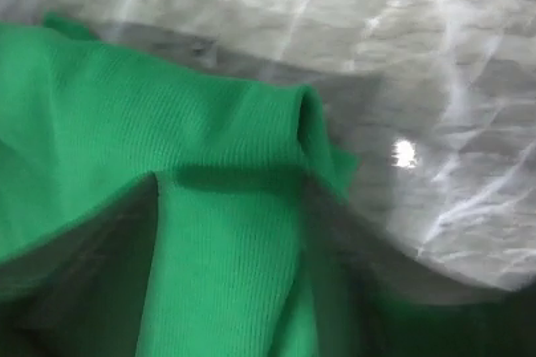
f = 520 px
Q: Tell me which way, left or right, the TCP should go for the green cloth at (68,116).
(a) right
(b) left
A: (b)
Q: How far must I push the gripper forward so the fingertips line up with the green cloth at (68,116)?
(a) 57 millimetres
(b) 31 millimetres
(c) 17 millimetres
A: (b)
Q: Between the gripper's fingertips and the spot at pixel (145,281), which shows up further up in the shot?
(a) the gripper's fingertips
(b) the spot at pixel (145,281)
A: (a)
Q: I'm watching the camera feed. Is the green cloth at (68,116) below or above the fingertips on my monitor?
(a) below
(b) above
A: (b)
